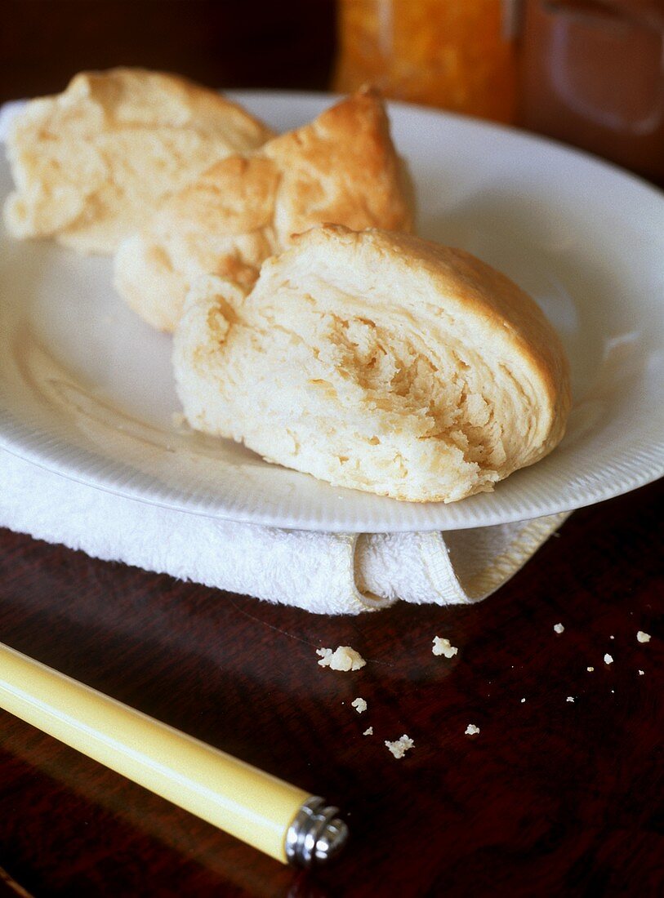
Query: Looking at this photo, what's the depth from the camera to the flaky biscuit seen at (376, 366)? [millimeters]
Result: 329 millimeters
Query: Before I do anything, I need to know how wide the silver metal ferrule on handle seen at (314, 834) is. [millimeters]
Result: 11 millimeters
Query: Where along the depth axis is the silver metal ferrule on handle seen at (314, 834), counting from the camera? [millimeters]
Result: 256 millimeters
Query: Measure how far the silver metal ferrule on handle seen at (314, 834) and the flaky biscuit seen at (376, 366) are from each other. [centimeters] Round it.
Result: 11 centimeters
